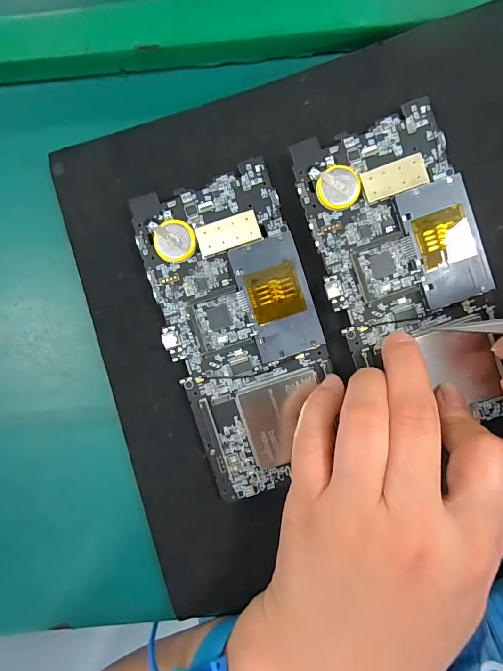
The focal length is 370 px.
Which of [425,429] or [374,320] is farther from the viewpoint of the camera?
[374,320]

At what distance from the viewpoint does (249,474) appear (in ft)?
0.603

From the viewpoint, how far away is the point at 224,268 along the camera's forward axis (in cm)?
18.0

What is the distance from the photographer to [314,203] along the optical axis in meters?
0.177

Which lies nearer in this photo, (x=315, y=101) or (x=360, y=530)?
(x=360, y=530)

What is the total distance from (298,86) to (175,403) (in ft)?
0.551

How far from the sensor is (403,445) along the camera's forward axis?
0.136 metres

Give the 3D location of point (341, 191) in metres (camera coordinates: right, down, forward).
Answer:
(0.043, -0.069, 0.174)

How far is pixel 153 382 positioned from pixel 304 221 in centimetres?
11.1

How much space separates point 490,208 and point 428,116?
54mm

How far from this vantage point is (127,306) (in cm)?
18.9

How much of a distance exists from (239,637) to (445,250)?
197 millimetres

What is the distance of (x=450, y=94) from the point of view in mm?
175

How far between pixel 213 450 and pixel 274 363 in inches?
2.11

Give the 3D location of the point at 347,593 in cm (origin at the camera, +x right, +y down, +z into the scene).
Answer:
(3.4, 9.2, 13.0)

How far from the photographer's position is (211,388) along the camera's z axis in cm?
18.2

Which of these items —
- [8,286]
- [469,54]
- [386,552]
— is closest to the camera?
[386,552]

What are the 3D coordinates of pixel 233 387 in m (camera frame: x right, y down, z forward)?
(-0.009, 0.026, 0.182)

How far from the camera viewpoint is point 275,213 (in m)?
0.179

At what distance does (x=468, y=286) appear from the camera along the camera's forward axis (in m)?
0.174

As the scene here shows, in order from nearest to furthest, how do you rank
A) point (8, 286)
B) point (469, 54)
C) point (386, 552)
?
point (386, 552) → point (469, 54) → point (8, 286)

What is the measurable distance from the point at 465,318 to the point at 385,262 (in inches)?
1.88
